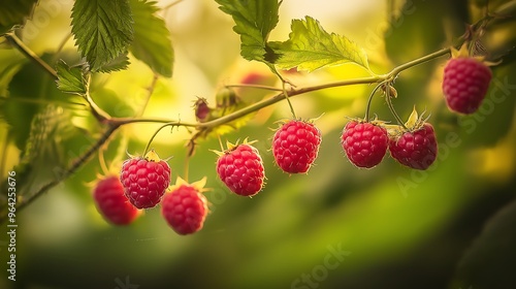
Question: Would the raspberry at pixel (x=144, y=180) make it through a 7.1 millimeters-wide passage?
Answer: No

Question: What size is the raspberry stem at pixel (x=392, y=106) along its longest edge? I need it in millimeters. A rough figure will do. Tell me briefly.
Answer: It measures roughly 17 millimeters.

